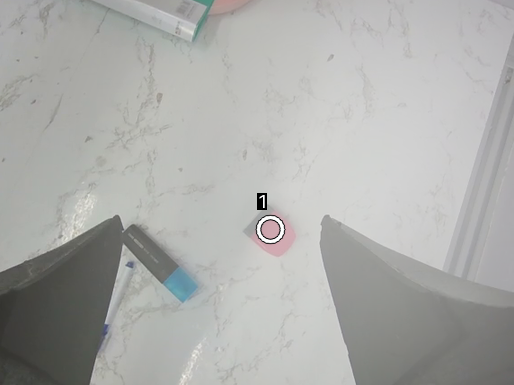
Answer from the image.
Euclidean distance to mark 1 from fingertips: 26.2 cm.
